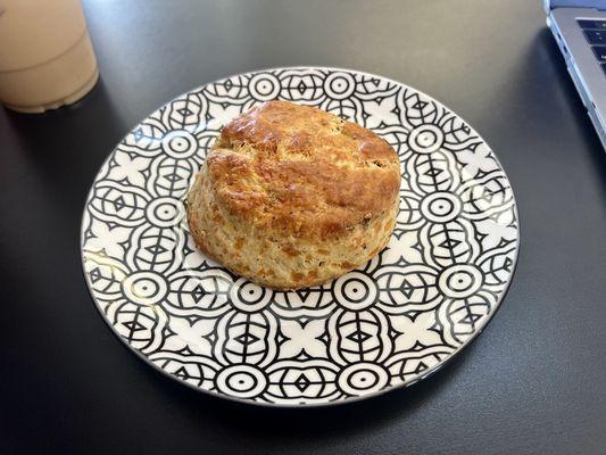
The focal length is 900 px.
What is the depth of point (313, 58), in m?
0.529
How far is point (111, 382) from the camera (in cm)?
38.1
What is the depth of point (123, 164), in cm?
43.9
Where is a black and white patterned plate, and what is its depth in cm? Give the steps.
Position in the image: (321, 320)
Edge pixels: (85, 262), (515, 241)
Span in pixels = √((515 - 85)² + (262 - 241)²) = 431 px
Physical span ≈ 19.3 cm
Depth = focal length · physical span / span in pixels = 900 · 19.3 / 431 = 40.3 cm
